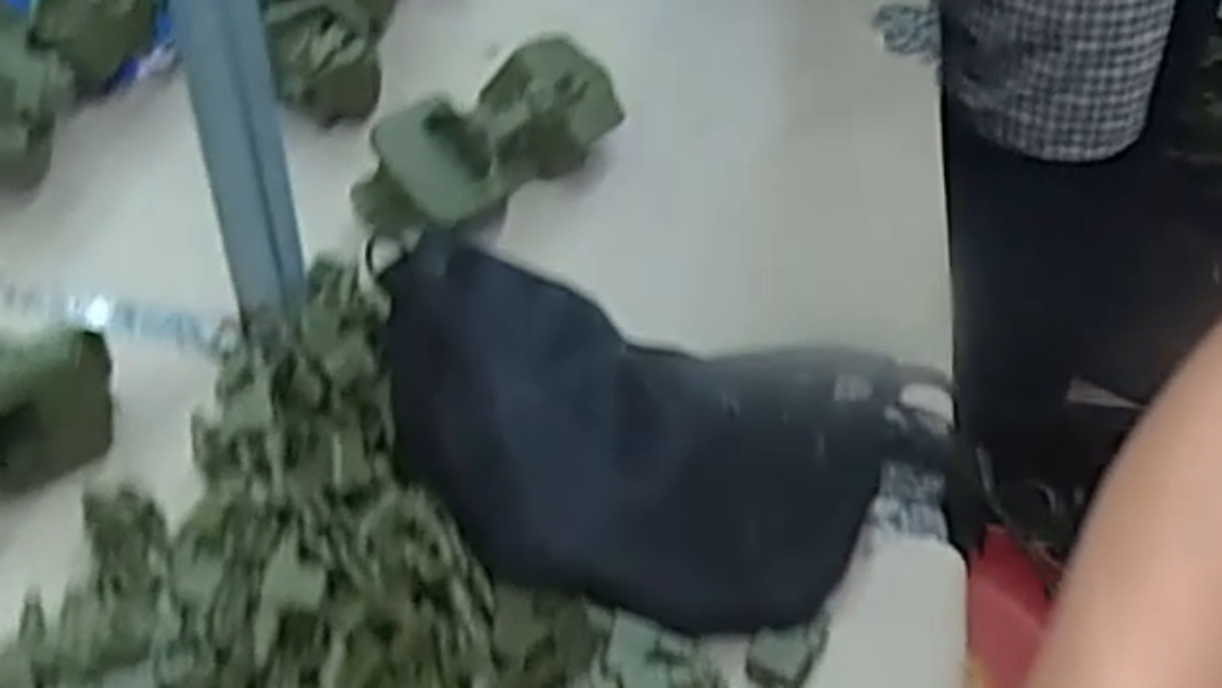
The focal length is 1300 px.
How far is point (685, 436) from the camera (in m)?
0.56
